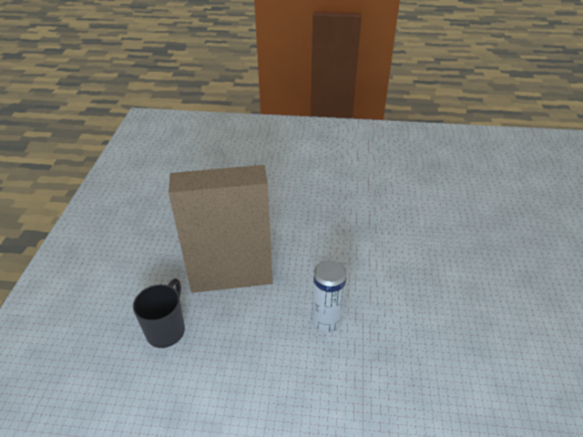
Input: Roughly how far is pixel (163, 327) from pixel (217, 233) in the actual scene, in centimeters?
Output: 17.5 centimetres.
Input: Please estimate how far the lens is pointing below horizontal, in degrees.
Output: 43°.
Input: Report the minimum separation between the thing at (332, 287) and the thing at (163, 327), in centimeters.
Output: 22.0 centimetres.
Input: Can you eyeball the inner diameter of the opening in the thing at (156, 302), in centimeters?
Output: 7.1 centimetres.
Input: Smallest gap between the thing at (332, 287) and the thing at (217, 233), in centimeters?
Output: 10.3 centimetres.
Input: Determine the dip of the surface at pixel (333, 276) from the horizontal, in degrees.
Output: 1°.
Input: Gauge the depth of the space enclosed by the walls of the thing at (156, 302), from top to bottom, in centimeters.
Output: 7.9 centimetres.
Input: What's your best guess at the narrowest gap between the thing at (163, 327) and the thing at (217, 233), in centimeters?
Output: 1.7 centimetres.
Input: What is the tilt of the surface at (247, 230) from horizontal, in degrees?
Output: 90°.
